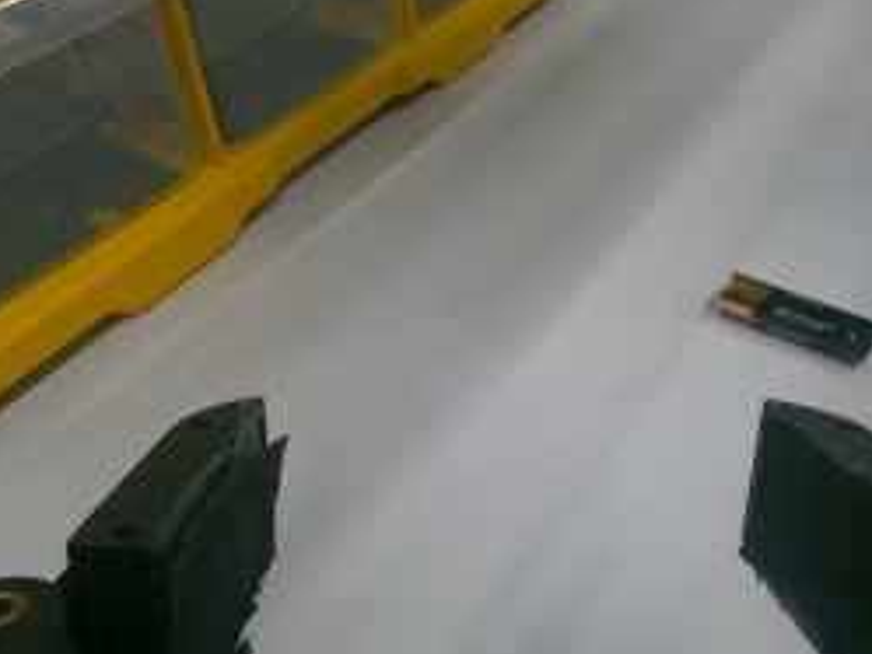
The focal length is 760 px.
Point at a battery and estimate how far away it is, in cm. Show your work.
Position in the image: (838, 333)
Opposite edges: (721, 290), (869, 345)
Apparent size = sqrt((869 - 721)**2 + (345 - 290)**2) = 158 px
Actual size ~ 4.9 cm
Distance from the camera = focal length * actual size / apparent size = 760 * 4.9 / 158 = 23.6 cm
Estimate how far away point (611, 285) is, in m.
0.28
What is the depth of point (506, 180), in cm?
32.0
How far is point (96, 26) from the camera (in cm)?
21.5
